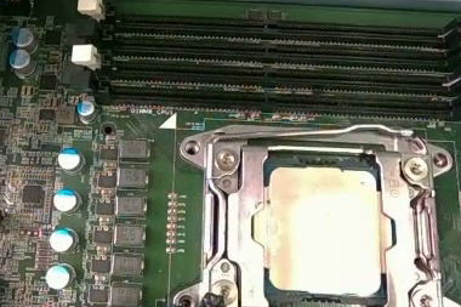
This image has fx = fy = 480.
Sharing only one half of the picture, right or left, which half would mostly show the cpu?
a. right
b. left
a.
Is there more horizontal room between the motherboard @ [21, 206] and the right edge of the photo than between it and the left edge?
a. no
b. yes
b.
